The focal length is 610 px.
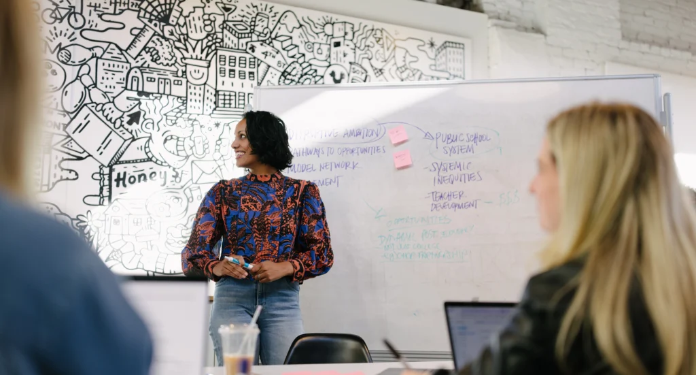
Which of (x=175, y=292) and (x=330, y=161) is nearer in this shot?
(x=175, y=292)

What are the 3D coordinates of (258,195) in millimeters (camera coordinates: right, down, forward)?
(-381, 35, 2602)

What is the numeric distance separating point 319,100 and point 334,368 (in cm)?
178

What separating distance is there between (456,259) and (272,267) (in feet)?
3.14

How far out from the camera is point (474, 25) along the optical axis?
13.6ft

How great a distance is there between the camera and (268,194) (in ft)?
8.55

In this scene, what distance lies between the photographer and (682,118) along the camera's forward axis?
4.58m

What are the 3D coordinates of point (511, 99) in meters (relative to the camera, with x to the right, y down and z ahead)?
(0.81, -0.43, 3.02)

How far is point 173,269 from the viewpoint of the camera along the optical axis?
328 cm

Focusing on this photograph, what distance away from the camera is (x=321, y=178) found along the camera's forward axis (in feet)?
10.1

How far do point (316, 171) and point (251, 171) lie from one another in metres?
0.41

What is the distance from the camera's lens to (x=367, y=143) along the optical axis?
10.1 feet

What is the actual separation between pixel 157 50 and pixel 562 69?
8.97 ft

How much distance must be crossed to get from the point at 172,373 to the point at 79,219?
7.59 ft

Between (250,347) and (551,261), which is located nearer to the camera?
(551,261)

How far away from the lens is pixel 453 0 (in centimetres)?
427

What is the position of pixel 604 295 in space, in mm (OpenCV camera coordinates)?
(356, 150, 848)

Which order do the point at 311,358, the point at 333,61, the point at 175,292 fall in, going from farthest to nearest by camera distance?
the point at 333,61 > the point at 311,358 > the point at 175,292

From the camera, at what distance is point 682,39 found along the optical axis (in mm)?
4785

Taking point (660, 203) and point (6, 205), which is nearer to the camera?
point (6, 205)

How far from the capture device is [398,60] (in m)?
3.96

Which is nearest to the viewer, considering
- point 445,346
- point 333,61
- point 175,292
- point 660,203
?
point 660,203

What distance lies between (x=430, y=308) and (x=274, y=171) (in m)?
0.98
